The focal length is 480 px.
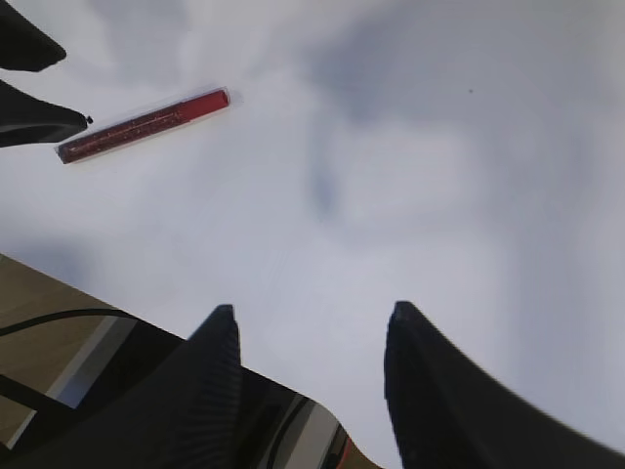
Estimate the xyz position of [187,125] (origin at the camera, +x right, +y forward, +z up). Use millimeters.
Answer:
(-88, 335, 63)

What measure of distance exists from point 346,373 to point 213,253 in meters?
0.13

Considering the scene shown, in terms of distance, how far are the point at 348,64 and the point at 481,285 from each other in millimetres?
169

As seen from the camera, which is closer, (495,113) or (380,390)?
(495,113)

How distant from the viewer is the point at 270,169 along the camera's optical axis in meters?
0.33

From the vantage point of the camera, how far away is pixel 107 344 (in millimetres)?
638

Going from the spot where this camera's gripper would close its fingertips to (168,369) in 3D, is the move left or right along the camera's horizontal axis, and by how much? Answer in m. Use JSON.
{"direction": "left", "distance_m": 0.025}

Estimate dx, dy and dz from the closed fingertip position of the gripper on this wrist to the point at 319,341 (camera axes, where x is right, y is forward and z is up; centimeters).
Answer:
(0.5, 21.9, -6.3)

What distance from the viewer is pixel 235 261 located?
0.34 metres

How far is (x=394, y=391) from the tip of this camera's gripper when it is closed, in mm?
27

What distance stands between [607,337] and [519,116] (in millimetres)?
151

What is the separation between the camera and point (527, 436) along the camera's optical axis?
0.07 meters

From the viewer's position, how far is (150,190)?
1.138 ft

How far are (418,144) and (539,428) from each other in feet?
0.84

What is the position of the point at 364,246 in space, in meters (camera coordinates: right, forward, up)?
(0.034, 0.326, -0.021)

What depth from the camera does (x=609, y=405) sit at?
31.2cm

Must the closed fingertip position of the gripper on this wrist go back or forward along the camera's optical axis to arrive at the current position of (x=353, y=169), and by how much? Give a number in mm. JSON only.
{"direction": "forward", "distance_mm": 200}

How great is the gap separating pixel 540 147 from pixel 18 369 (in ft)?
5.17

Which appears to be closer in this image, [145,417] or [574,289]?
[145,417]

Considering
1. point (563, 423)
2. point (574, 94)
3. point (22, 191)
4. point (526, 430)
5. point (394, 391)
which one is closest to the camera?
point (526, 430)

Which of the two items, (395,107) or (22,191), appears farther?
(22,191)

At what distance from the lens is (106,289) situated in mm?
363

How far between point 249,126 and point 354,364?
18.1 cm

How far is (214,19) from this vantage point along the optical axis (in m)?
0.32

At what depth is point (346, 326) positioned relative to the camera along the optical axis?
1.101ft

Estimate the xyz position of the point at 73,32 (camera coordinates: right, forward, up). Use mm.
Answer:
(-169, 340, 129)

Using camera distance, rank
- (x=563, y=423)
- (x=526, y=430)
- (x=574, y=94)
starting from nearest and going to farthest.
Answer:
(x=526, y=430), (x=574, y=94), (x=563, y=423)
